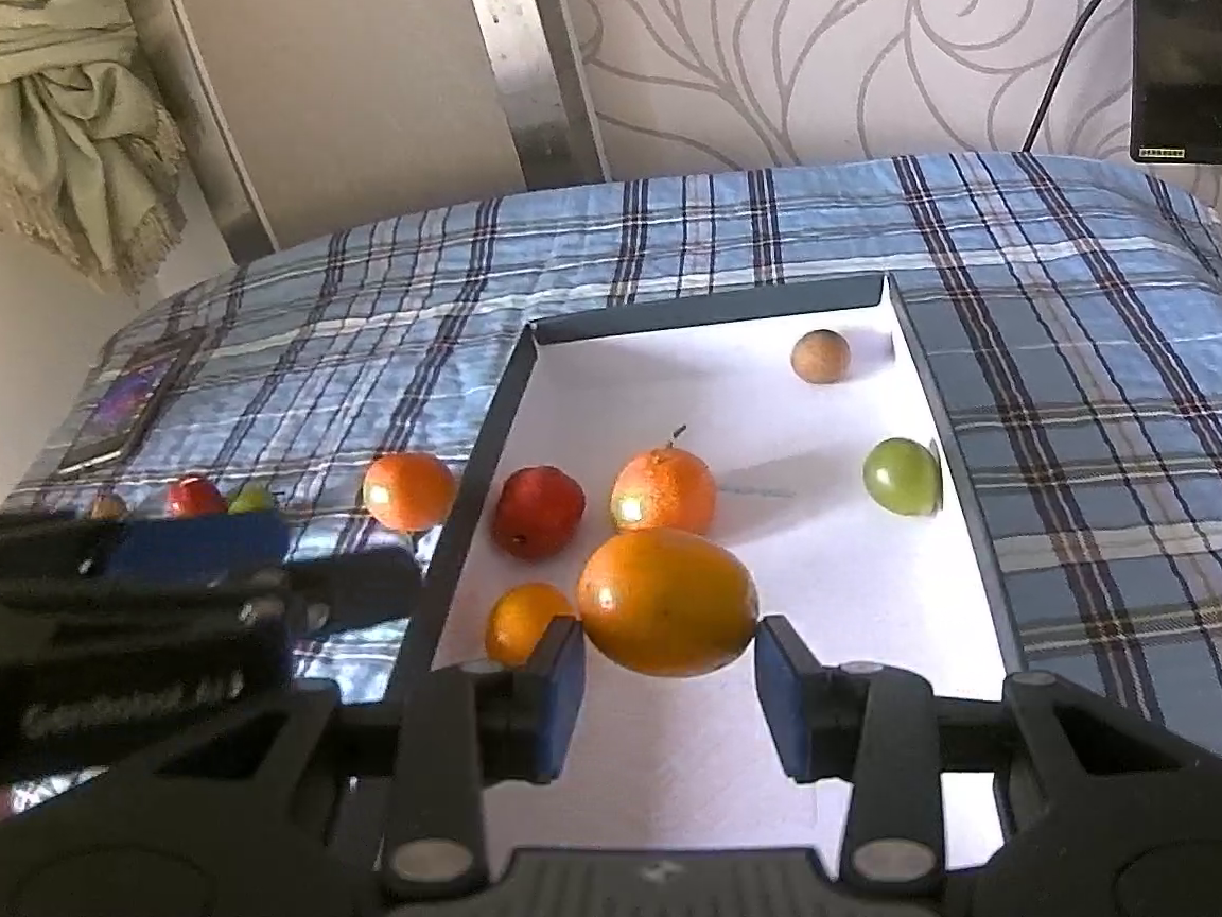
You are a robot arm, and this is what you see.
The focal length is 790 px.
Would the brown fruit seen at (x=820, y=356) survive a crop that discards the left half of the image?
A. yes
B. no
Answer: A. yes
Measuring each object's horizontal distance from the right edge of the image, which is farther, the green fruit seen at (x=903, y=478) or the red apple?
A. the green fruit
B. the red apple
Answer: B. the red apple
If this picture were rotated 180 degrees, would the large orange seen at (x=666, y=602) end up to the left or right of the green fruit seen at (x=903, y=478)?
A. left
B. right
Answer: B. right
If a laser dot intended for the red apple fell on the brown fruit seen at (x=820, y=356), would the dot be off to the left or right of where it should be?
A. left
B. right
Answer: B. right
